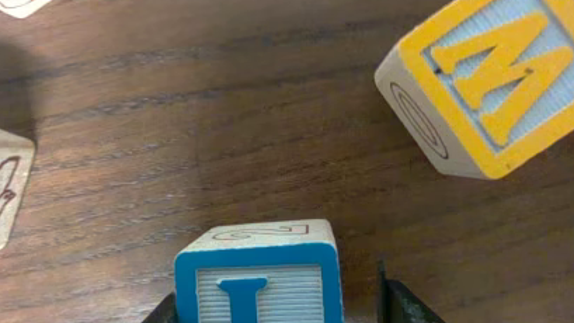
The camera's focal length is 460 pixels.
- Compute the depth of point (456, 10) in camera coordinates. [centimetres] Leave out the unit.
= 8.0
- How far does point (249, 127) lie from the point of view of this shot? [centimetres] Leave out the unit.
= 11.2
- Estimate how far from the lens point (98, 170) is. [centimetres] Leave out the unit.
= 11.4
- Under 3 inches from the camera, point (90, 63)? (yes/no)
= No
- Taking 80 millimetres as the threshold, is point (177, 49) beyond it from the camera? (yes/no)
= Yes
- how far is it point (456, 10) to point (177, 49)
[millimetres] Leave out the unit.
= 66
